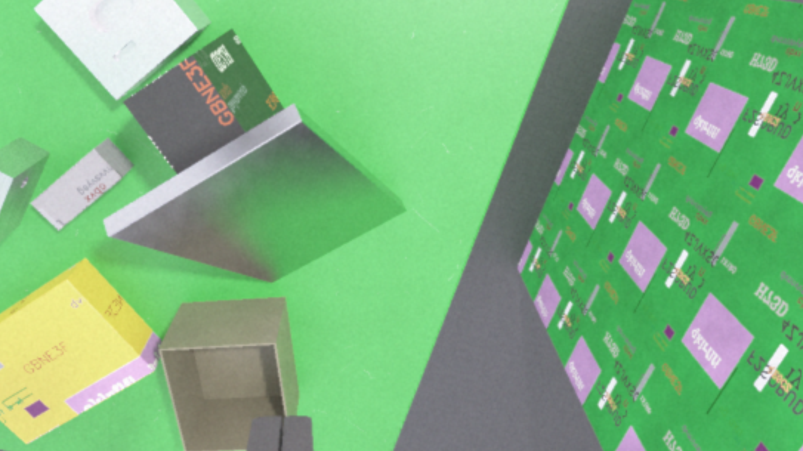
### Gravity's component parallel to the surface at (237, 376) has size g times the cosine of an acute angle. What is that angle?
~90°

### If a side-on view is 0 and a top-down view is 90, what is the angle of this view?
~66°

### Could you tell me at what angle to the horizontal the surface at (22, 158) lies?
~90°

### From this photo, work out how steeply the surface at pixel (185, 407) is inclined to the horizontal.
~90°

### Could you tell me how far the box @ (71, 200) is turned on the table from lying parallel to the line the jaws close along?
~37°

